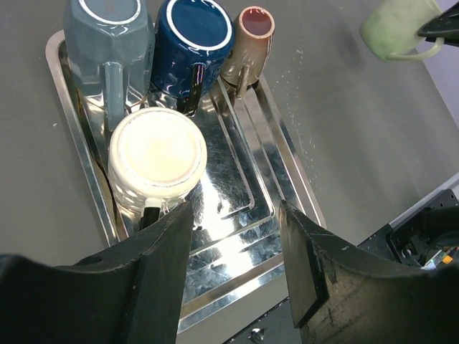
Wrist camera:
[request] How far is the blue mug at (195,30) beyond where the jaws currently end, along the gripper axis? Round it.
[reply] 21 centimeters.
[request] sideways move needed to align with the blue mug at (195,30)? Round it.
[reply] 4 centimeters left.
